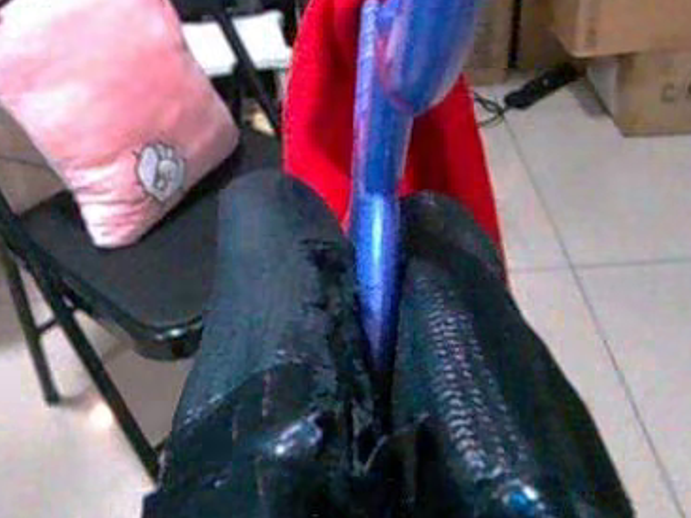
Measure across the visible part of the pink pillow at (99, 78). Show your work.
Physical size ≈ 22.7 cm
Edge pixels: (25, 131), (178, 23)
Apparent size = sqrt((178 - 25)^2 + (131 - 23)^2) = 187 px
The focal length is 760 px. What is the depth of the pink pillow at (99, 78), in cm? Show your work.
Distance from the camera = focal length * physical size / apparent size = 760 * 22.7 / 187 = 92.3 cm
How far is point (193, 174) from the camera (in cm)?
97.6
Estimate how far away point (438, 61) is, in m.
0.06
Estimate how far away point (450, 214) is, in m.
0.09
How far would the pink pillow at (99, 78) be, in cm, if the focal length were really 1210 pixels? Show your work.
Distance from the camera = focal length * physical size / apparent size = 1210 * 22.7 / 187 = 146.9 cm
